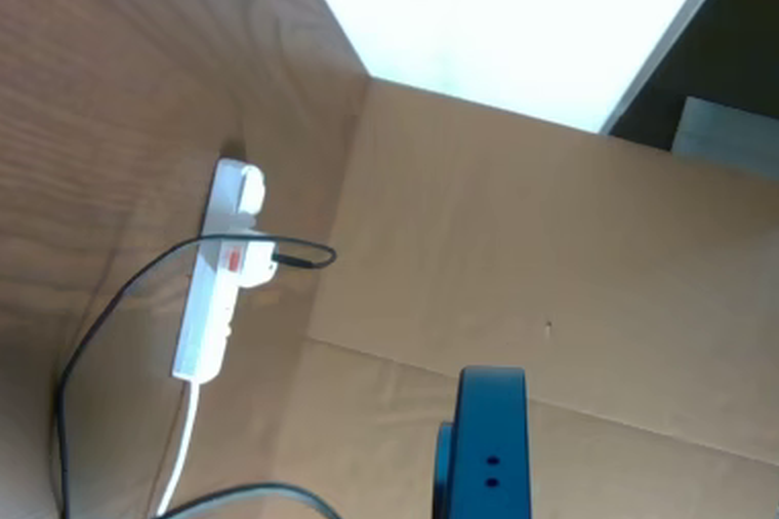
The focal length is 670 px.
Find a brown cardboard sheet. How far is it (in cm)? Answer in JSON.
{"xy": [564, 253], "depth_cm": 100.6}
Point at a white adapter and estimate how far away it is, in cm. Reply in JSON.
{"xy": [236, 263], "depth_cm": 59.2}
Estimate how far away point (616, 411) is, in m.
1.02
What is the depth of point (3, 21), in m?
0.33
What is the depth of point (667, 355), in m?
1.01
